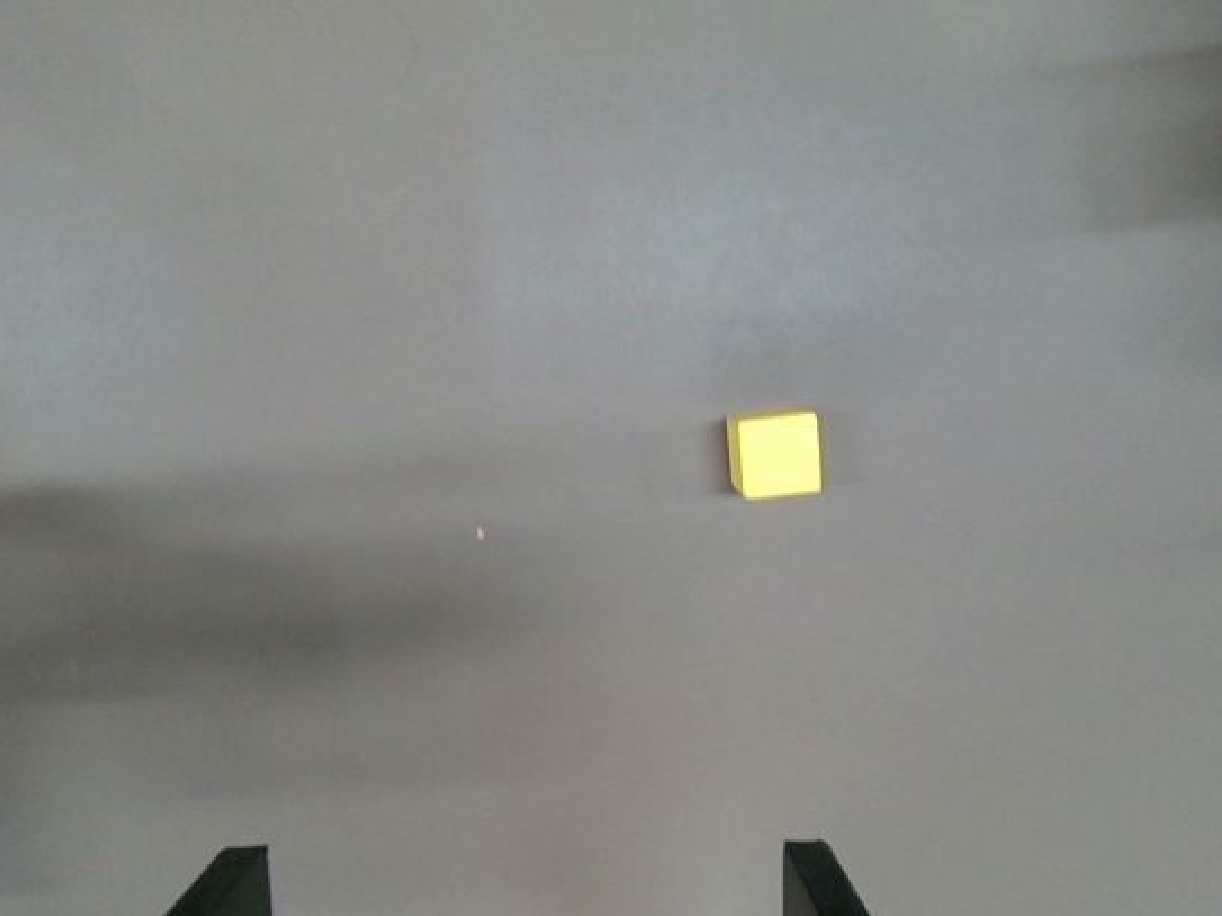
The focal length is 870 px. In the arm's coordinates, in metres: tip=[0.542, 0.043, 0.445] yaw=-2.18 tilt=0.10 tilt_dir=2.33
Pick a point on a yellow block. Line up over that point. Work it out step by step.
Yellow block: at (777, 451)
Going straight down, the gripper lands at: (576, 492)
Offset right in the image ≈ 0.128 m
Offset up in the image ≈ 0.032 m
Image right, in the arm's axes = (cos(yaw), sin(yaw)) = (cos(-2.18), sin(-2.18)) = (-0.572, -0.820)
Image up, in the arm's axes = (-sin(yaw), cos(yaw)) = (0.820, -0.572)
Move = offset right × image right + offset up × image up = 0.128 × (-0.572, -0.820) + 0.032 × (0.820, -0.572) = (-0.047, -0.123) m
Goal = tip + move = (0.542, 0.043) + (-0.047, -0.123) = (0.495, -0.080) m
Length of the move = √((-0.047)² + (-0.123)²) = 0.132 m
Lined up to begin with (within 0.02 m)? 0.132 ≥ 0.02, so no
